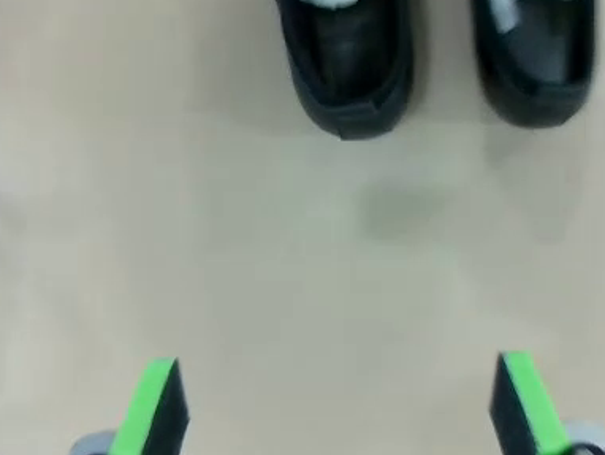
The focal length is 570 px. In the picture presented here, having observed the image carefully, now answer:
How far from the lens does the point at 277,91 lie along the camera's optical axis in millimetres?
387

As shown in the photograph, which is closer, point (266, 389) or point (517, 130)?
point (517, 130)

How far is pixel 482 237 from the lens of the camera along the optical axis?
37.9 cm

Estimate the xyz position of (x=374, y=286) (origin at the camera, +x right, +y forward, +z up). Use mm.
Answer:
(50, 399, -41)

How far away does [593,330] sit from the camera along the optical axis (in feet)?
1.231

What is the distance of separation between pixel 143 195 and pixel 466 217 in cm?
23.5

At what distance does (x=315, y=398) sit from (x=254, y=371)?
0.051 metres

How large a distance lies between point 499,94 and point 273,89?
159mm

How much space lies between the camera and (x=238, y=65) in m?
0.389

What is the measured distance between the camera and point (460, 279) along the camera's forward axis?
1.271 ft

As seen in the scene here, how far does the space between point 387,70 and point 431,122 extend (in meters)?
0.088

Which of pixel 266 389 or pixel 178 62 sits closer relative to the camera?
pixel 178 62

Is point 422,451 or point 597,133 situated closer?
point 597,133

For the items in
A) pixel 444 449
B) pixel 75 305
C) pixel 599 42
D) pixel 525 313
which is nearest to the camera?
pixel 599 42

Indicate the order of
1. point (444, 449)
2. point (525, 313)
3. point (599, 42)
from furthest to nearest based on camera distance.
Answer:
point (444, 449), point (525, 313), point (599, 42)

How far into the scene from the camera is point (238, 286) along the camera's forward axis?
1.372ft

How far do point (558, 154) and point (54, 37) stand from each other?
1.273ft

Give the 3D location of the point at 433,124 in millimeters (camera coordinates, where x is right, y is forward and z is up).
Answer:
(87, 371, 68)

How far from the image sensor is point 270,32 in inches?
14.97

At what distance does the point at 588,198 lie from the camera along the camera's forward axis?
1.181 ft

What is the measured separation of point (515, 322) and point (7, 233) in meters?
0.416

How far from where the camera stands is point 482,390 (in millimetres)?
399

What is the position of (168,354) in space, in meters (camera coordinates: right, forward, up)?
(-0.107, 0.441, -0.101)
